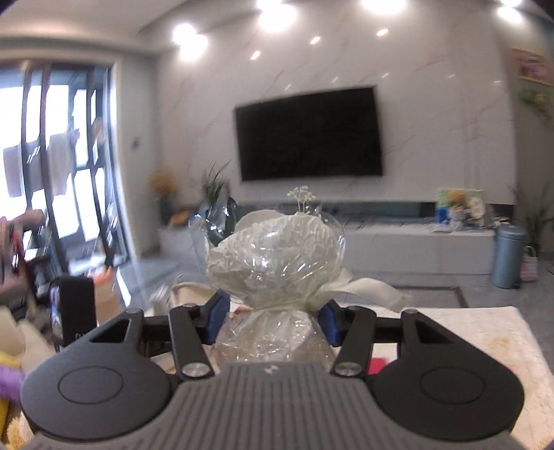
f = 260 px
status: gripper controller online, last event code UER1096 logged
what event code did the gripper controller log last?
UER1096
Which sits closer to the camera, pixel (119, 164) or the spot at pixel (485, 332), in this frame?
spot at pixel (485, 332)
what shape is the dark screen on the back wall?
a wide rectangle
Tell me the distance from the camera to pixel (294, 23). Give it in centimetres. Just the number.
167
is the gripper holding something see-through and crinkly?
yes, it's holding a clear, crinkled plastic bundle.
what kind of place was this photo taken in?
a bright indoor room
